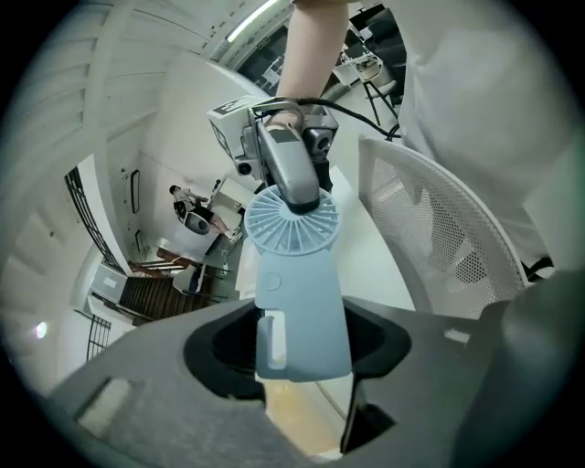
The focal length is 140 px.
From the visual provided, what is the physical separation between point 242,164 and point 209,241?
466.7 cm

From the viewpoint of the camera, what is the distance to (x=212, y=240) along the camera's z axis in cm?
394.4

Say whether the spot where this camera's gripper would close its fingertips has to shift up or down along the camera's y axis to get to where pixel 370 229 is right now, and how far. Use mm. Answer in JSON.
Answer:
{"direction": "up", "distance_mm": 52}

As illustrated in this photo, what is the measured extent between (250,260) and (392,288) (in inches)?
18.11

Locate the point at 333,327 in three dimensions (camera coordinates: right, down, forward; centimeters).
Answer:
(2.2, 5.8, 6.9)

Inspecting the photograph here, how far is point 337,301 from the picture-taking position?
0.265 feet

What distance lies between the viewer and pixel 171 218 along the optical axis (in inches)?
118.52

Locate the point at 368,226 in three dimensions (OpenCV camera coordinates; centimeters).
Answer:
(16.3, -0.7, 28.4)

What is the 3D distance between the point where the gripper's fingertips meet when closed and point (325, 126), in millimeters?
173

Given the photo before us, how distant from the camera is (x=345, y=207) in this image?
35.5 centimetres

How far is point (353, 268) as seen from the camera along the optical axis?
0.27m

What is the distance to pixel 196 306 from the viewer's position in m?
2.42

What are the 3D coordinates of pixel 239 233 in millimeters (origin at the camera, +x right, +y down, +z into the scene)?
(-1083, 81, 2528)

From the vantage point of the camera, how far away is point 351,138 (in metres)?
1.76

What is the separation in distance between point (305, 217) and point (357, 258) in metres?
0.22

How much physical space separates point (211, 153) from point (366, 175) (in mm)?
2696

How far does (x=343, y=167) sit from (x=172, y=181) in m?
3.28

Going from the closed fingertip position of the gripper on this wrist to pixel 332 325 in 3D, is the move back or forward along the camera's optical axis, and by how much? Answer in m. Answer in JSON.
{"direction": "back", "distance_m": 0.040}

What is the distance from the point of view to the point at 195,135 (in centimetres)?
173.7

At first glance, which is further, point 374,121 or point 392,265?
point 374,121

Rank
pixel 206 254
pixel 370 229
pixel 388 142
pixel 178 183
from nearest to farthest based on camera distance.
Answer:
pixel 388 142 < pixel 370 229 < pixel 178 183 < pixel 206 254

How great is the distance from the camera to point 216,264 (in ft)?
9.77

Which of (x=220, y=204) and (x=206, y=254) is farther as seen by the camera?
(x=206, y=254)

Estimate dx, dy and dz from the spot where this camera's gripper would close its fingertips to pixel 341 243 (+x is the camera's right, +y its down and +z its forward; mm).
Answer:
(102, -19, 208)

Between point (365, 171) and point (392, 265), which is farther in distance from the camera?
point (365, 171)

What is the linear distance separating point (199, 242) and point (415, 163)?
505.8cm

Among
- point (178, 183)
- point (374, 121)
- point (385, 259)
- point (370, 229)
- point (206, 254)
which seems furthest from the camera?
point (206, 254)
